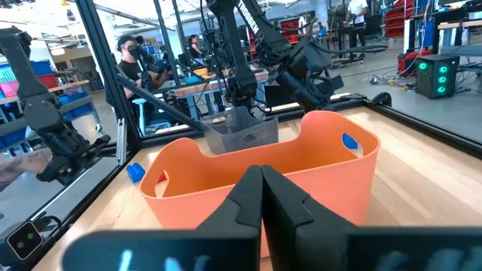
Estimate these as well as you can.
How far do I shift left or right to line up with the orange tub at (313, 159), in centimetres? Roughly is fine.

Right by 11 centimetres.

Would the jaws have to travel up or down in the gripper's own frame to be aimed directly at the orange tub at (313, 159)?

Down.

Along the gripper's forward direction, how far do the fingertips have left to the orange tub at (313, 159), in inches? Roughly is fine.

About 11 inches.

